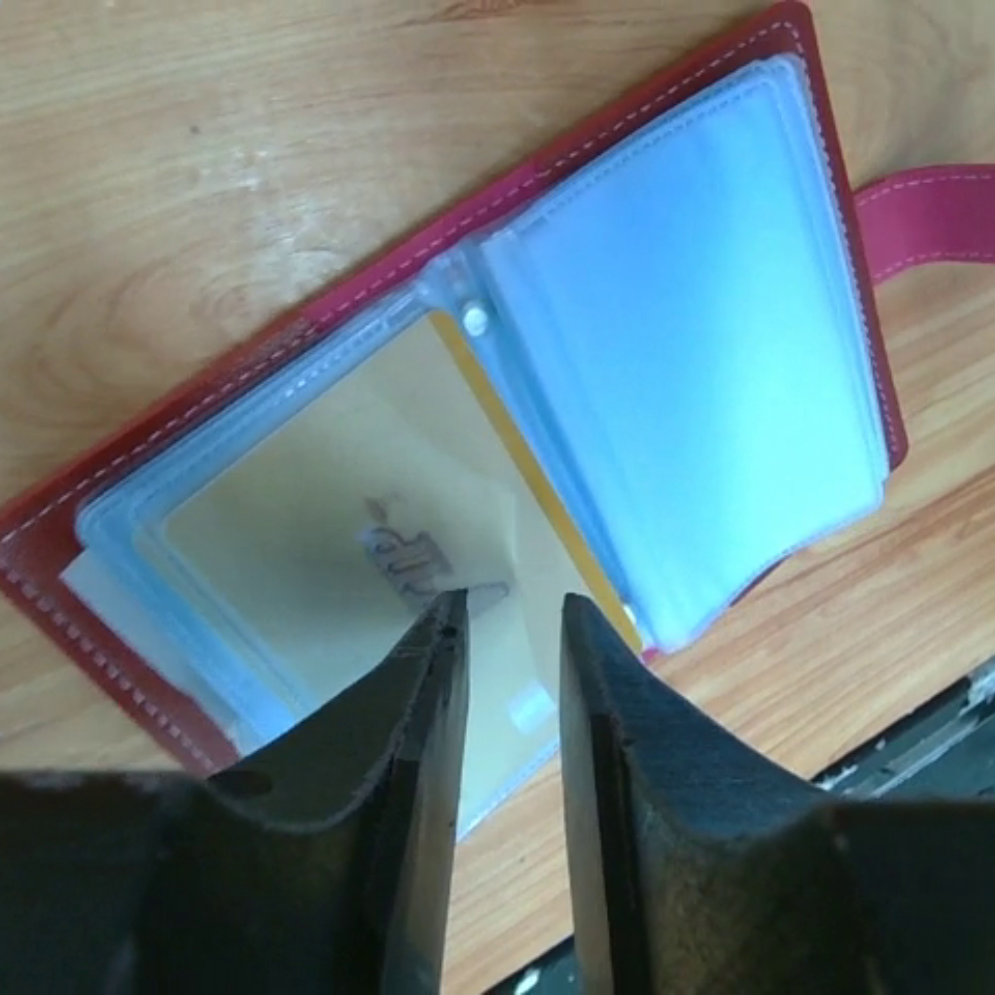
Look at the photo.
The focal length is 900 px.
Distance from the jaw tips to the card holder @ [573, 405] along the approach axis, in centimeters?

about 2.9cm

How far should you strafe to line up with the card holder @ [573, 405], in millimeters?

right by 10mm

